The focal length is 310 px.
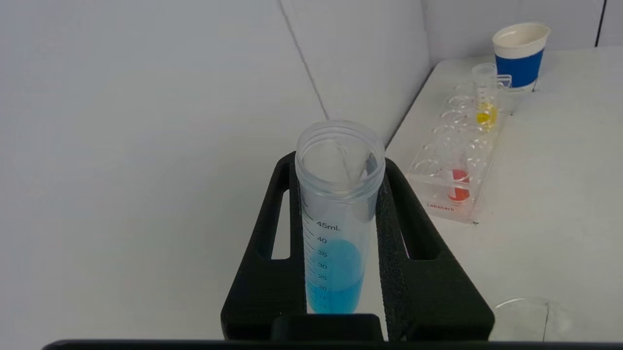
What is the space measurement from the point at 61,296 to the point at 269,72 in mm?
282

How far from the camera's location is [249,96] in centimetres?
34.6

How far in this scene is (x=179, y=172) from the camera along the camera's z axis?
0.962ft

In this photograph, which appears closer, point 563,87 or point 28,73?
point 28,73

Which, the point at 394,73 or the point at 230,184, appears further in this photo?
the point at 394,73

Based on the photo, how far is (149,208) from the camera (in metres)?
0.274

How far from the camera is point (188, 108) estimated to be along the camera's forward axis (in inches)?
11.48

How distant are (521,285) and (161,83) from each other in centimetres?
42.8

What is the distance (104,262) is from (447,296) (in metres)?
0.270

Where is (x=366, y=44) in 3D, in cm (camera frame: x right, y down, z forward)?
(9.6, -21.0, 51.4)

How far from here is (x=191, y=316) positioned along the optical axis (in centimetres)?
31.9

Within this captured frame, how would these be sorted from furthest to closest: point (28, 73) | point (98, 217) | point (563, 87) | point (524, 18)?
point (524, 18)
point (563, 87)
point (98, 217)
point (28, 73)

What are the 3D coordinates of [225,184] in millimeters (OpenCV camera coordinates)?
(-88, 13, 334)

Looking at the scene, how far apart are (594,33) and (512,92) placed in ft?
0.639

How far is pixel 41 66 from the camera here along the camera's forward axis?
0.206 meters

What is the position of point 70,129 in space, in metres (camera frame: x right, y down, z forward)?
(-0.170, -0.031, 0.222)

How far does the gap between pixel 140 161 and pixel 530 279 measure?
0.424m

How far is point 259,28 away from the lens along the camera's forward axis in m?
0.342

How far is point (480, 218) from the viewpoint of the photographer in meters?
0.424

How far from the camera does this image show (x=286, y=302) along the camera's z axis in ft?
0.226

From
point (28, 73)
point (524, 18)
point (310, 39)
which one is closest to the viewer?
point (28, 73)

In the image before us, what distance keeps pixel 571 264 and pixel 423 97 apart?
41.0 cm

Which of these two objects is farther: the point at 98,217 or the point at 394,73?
the point at 394,73
